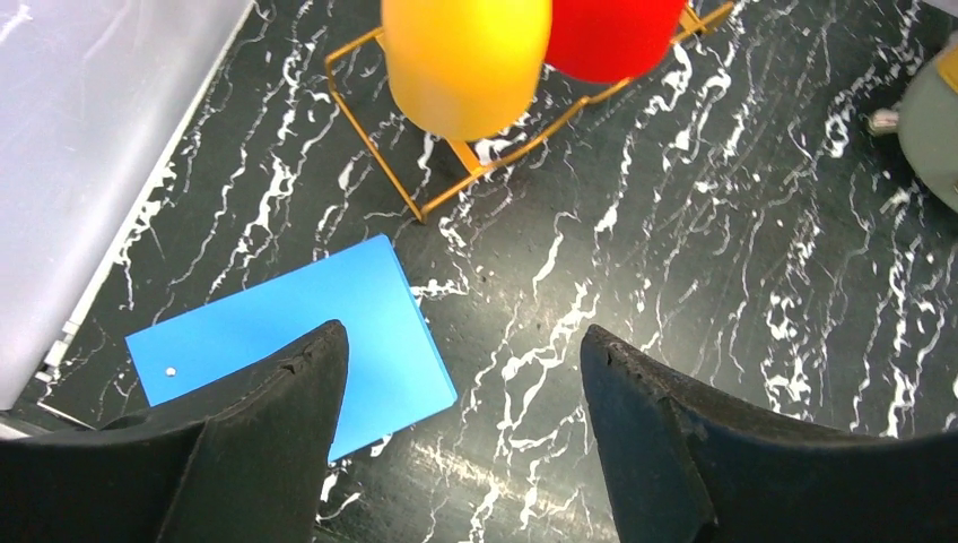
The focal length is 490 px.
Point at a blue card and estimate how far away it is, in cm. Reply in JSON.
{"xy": [350, 287], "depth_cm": 42.3}
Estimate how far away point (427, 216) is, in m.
0.436
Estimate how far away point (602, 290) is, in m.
0.444
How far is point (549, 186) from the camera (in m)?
0.452
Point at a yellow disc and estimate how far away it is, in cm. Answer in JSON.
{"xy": [463, 45], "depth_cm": 19.6}
